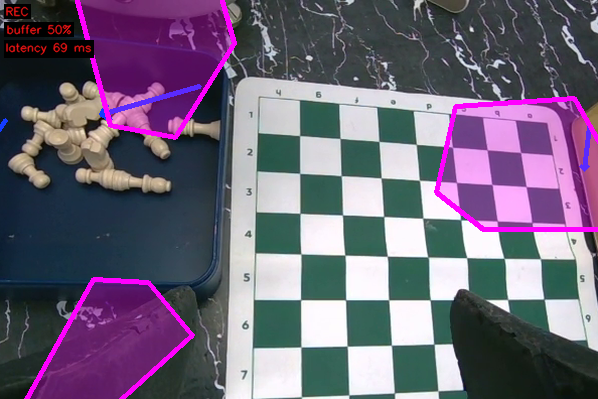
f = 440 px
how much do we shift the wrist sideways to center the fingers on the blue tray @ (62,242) To be in line with the blue tray @ (62,242), the fingertips should slide 0.198 m to the left.
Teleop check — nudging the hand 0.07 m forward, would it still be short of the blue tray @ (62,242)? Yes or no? yes
